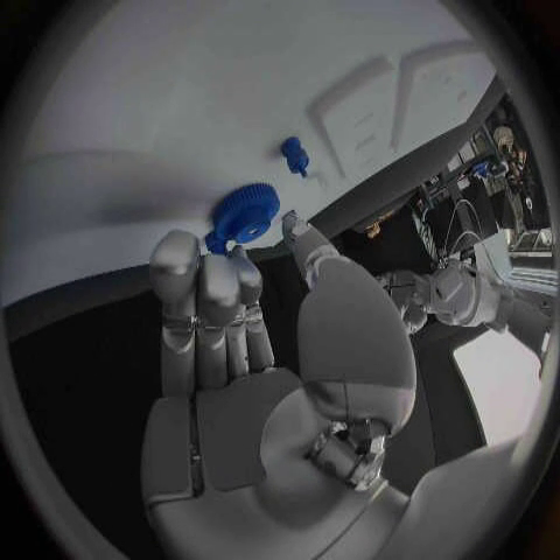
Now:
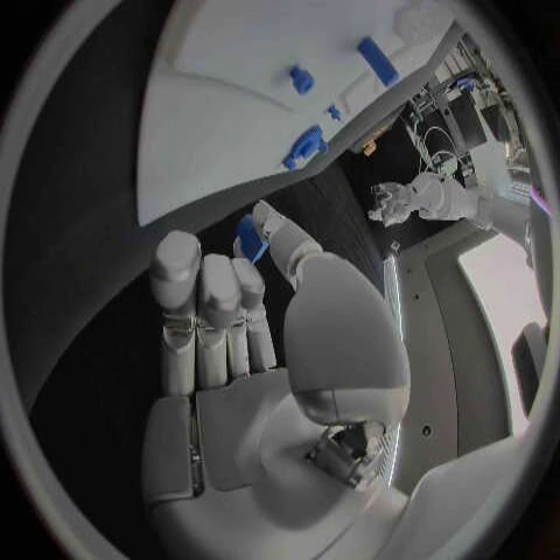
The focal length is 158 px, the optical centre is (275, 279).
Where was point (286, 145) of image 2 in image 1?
[189, 216]
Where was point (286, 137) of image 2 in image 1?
[171, 201]
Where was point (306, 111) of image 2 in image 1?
[188, 137]
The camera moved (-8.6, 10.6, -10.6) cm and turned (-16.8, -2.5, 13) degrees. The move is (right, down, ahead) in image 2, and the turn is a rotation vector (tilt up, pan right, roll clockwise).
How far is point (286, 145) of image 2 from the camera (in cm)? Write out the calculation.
In image 1: (189, 216)
Lens distortion: too large to triangulate
Estimated depth ≈ 20.0 cm
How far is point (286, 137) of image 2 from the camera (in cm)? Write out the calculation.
In image 1: (171, 201)
Lens distortion: too large to triangulate
Estimated depth ≈ 17.8 cm
